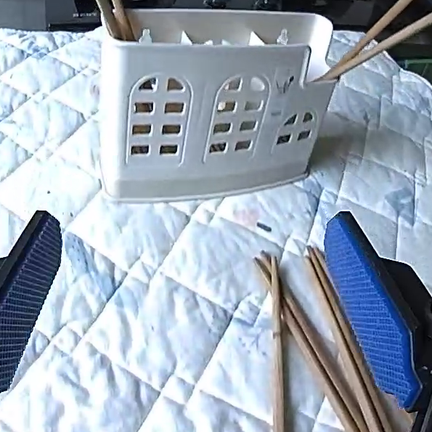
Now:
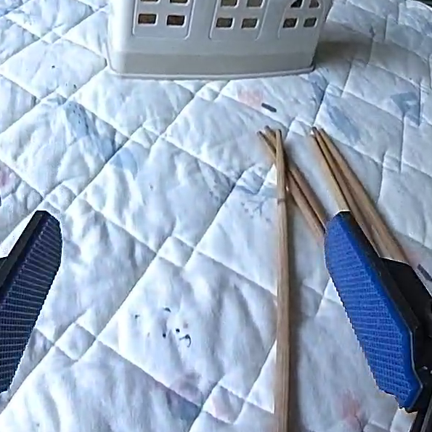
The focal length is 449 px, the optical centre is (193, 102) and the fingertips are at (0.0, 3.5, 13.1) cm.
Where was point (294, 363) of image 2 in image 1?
out of view
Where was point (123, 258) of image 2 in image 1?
[130, 399]
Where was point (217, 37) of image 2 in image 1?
[211, 161]
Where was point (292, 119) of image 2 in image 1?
[287, 237]
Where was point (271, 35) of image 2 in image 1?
[265, 153]
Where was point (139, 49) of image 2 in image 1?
[133, 176]
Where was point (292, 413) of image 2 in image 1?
out of view
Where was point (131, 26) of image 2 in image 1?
[124, 157]
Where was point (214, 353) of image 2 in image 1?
out of view
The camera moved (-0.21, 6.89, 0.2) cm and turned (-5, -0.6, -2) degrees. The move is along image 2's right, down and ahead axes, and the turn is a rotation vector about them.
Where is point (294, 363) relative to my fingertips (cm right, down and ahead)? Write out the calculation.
In image 1: out of view, so can't triangulate
Depth by eye ≈ 19.3 cm
Right of the camera ≈ 5.1 cm
Down from the camera ≈ 13.1 cm
From the fingertips = (right, down, depth) - fingertips = (5.1, 13.1, 19.3) - (0.0, 3.5, 13.1) = (5.1, 9.6, 6.2) cm
Is that point where the fingertips would close? no
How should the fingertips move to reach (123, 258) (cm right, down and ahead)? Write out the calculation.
In image 1: (130, 399)
Lens distortion: too large to triangulate
Depth by eye ≈ 23.2 cm
Right of the camera ≈ -3.8 cm
Down from the camera ≈ 8.5 cm
From the fingertips = (right, down, depth) - fingertips = (-3.8, 8.5, 23.2) - (0.0, 3.5, 13.1) = (-3.8, 5.0, 10.1) cm
Is that point where the fingertips would close? no
